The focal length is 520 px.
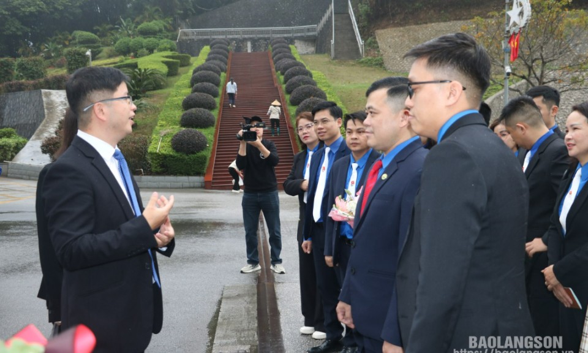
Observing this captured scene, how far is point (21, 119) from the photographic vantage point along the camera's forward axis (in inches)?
1099

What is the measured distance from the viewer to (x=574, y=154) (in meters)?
3.71

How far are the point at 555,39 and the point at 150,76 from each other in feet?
68.7

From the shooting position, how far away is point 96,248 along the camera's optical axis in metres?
2.47

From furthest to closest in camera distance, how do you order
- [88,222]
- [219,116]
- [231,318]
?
[219,116], [231,318], [88,222]

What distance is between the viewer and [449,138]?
1.95 meters

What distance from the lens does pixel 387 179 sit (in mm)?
2857

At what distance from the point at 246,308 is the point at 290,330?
2.01 feet

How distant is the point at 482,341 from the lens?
192cm

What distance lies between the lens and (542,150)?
4.43m

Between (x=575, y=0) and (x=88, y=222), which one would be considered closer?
(x=88, y=222)

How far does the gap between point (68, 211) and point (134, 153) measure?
55.6 ft

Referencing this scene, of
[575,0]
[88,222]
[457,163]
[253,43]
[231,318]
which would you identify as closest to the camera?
[457,163]

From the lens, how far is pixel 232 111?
24.9 m

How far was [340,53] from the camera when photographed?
1492 inches

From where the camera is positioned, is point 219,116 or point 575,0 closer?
point 219,116

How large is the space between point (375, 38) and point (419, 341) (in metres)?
38.3

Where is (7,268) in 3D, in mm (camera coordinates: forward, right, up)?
(7555, -4167, -1330)

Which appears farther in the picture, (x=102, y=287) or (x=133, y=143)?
(x=133, y=143)

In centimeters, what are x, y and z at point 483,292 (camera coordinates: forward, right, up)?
(190, 69, -42)

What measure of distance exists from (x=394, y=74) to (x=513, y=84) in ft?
25.9

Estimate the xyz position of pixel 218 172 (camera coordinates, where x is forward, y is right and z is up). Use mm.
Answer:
(18609, -2684, 142)

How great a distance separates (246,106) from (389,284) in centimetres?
2338
